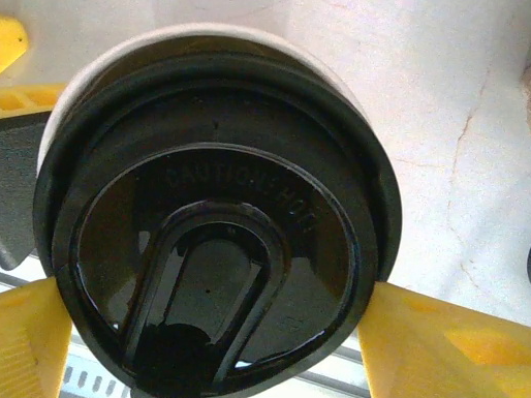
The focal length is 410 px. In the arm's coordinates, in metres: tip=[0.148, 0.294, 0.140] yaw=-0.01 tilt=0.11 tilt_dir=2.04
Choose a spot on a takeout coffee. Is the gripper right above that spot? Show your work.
Takeout coffee: pixel (218, 219)
Spot straight below the gripper: (216, 302)
Gap right in the image ≈ 0.000 m
Gap up in the image ≈ 0.025 m
Image right, in the arm's axes = (cos(yaw), sin(yaw)) = (cos(-0.01), sin(-0.01)) = (1.000, -0.010)
Image up, in the arm's axes = (-sin(yaw), cos(yaw)) = (0.010, 1.000)
Move = gap right × image right + gap up × image up = 0.000 × (1.000, -0.010) + 0.025 × (0.010, 1.000) = (0.000, 0.025) m
New position = tip + move = (0.148, 0.294) + (0.000, 0.025) = (0.148, 0.319) m
Distance to move = √(0.000² + 0.025²) = 0.025 m
Lined up (within 0.02 m)? 0.025 ≥ 0.02, so no
